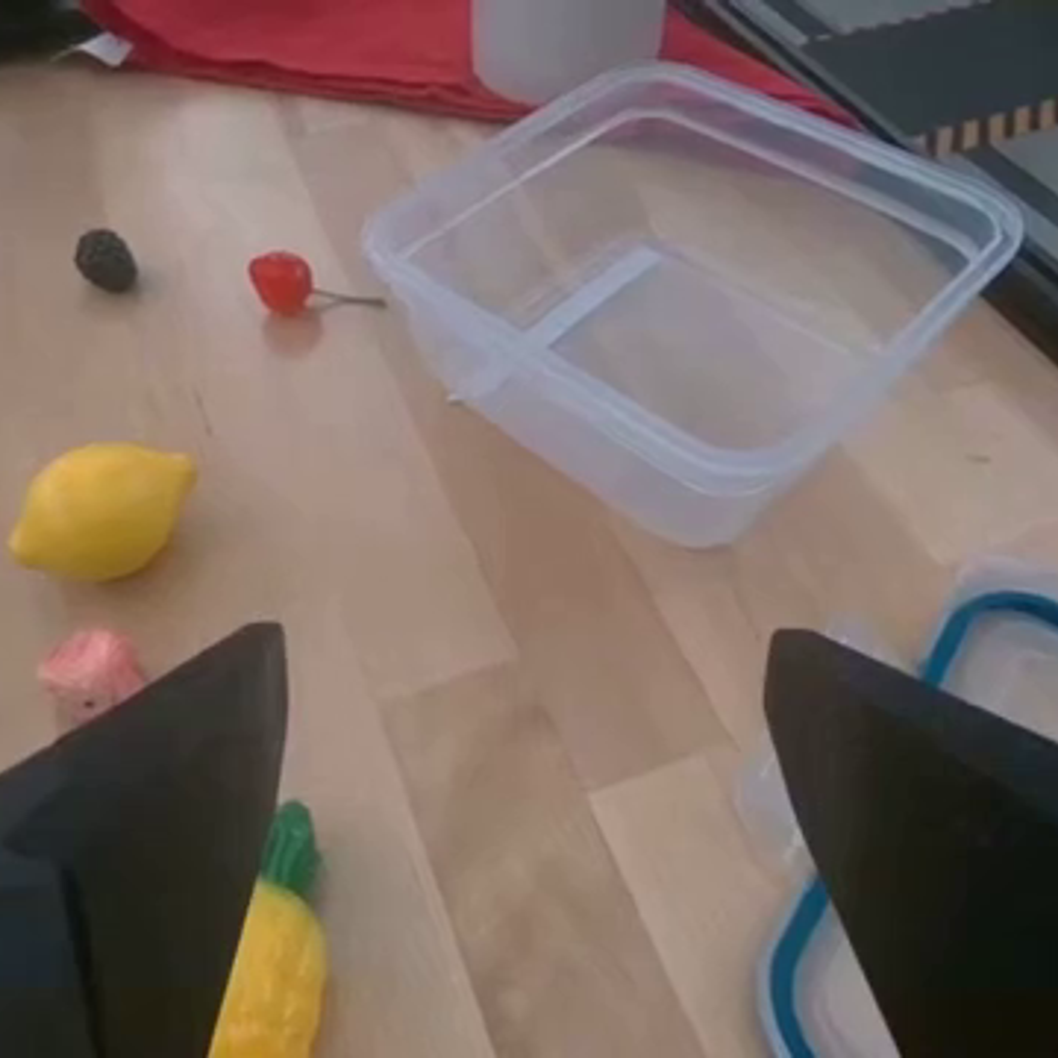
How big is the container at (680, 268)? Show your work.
Real size ≈ 16.5 cm
Edges: (505, 428), (815, 119)
Size in pixels = sqrt((815 - 505)^2 + (428 - 119)^2) = 438 px
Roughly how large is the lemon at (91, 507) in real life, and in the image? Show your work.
Real size ≈ 4.5 cm
Edges: (28, 491), (170, 527)
Size in pixels = sqrt((170 - 28)^2 + (527 - 491)^2) = 146 px
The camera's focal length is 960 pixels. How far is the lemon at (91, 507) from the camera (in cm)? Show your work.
Distance = focal length * real size / size in pixels = 960 * 4.5 / 146 = 29.6 cm
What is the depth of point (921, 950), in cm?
7.8
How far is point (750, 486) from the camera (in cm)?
25.9
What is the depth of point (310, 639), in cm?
30.6
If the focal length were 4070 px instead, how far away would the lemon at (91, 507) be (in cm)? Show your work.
Distance = focal length * real size / size in pixels = 4070 * 4.5 / 146 = 125.4 cm
